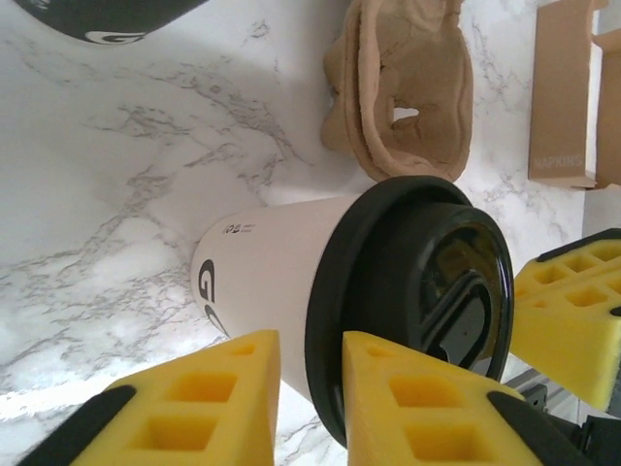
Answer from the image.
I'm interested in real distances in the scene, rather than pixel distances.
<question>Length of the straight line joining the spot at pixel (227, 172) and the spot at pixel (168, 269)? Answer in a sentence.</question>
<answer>Between the spot at pixel (227, 172) and the spot at pixel (168, 269), the distance is 0.056 metres.</answer>
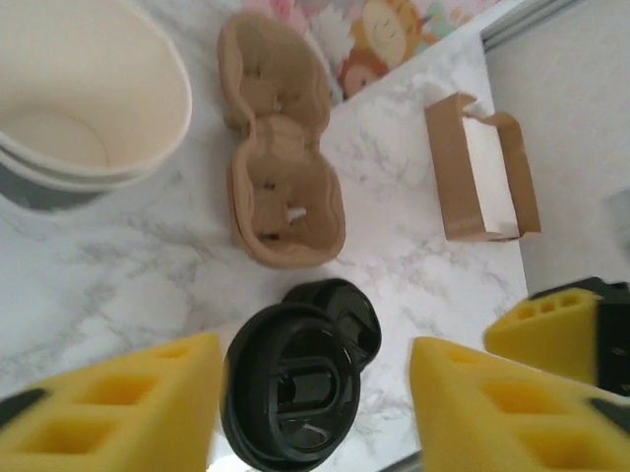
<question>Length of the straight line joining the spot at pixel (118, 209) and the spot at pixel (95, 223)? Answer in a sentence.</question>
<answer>Between the spot at pixel (118, 209) and the spot at pixel (95, 223), the distance is 0.018 metres.</answer>
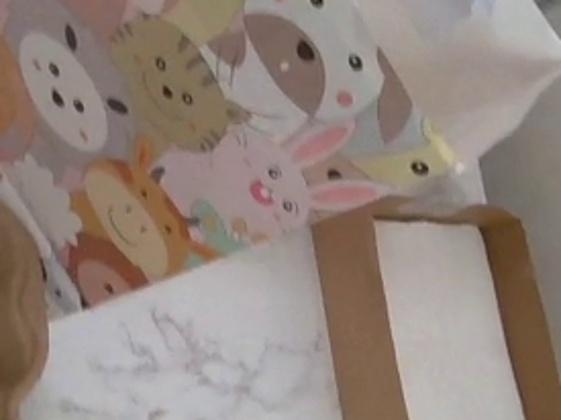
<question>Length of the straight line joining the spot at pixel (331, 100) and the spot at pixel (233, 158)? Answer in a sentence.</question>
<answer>Between the spot at pixel (331, 100) and the spot at pixel (233, 158), the distance is 0.047 metres.</answer>
